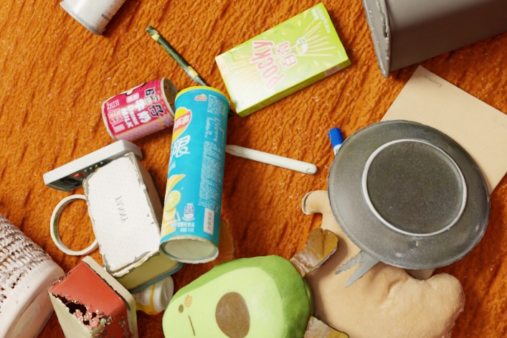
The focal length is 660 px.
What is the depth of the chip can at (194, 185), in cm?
79.5
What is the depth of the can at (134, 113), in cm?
88.6
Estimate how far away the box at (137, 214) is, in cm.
83.6
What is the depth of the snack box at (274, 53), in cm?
84.4
